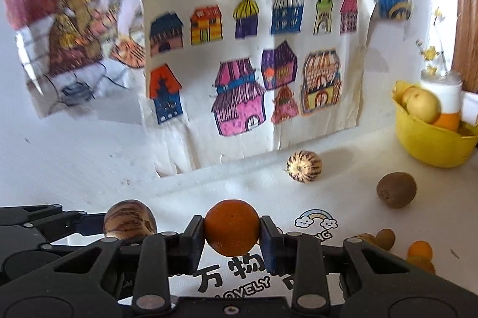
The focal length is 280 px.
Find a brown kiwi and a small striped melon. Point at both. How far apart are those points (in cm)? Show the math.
Brown kiwi: pixel (396, 189), depth ≈ 33.0 cm
Small striped melon: pixel (304, 167), depth ≈ 39.4 cm
Difference across the image ≈ 12.5 cm
Depth difference = 39.4 − 33.0 = 6.4 cm
Total distance = √(difference across the image² + depth difference²) = √(12.5² + 6.4²) = 14.0 cm
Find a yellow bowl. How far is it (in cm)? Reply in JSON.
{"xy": [431, 143], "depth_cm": 36.3}
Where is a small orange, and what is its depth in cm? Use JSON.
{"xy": [232, 227], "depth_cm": 13.2}
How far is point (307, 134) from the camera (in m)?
0.450
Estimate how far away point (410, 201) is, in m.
0.331
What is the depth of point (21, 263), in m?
0.112
